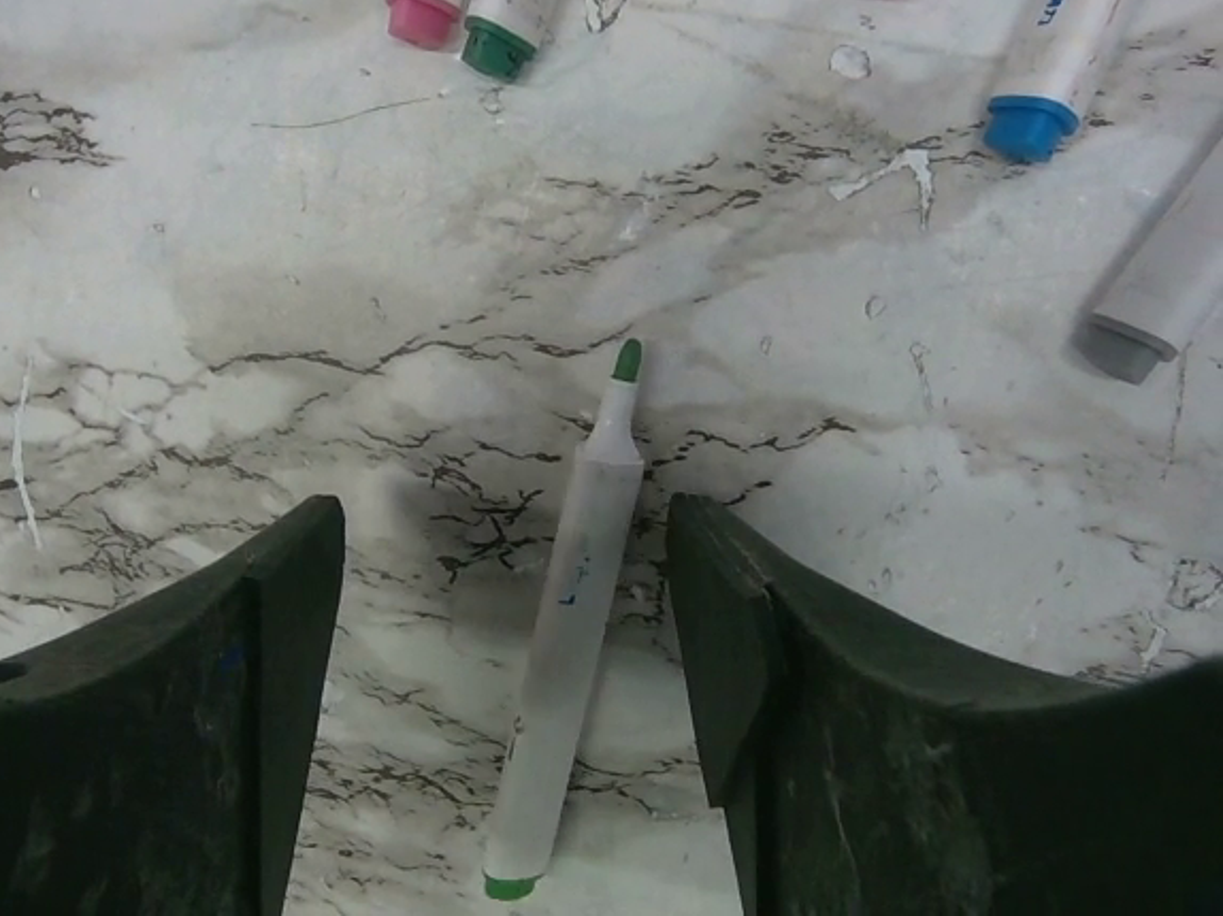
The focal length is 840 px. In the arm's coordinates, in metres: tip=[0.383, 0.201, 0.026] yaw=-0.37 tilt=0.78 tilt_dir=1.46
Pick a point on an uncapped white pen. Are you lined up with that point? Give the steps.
Uncapped white pen: pixel (567, 672)
Spot straight below the gripper: (521, 498)
Error right in the image ~ 0.010 m
Error up in the image ~ -0.031 m
Image right, in the arm's axes = (cos(yaw), sin(yaw)) = (cos(-0.37), sin(-0.37)) = (0.932, -0.362)
Image up, in the arm's axes = (-sin(yaw), cos(yaw)) = (0.362, 0.932)
Move = error right * image right + error up * image up = 0.010 * (0.932, -0.362) + (-0.031) * (0.362, 0.932) = (-0.002, -0.033) m
New position = tip + move = (0.383, 0.201) + (-0.002, -0.033) = (0.381, 0.168) m
Distance to move = sqrt((-0.002)**2 + (-0.033)**2) = 0.033 m
Lined up (within 0.02 m)? 0.033 >= 0.02, so no
